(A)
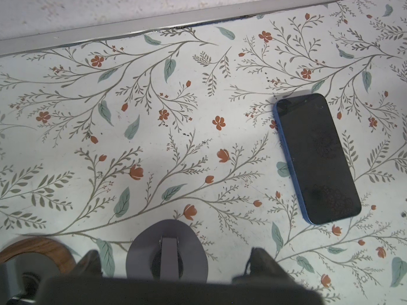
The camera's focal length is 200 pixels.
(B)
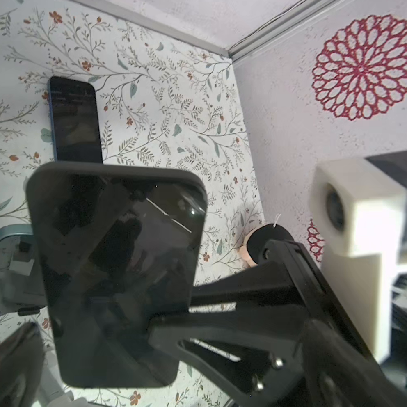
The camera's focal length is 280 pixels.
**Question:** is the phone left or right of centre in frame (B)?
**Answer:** left

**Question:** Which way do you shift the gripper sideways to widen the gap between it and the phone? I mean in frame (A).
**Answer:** left

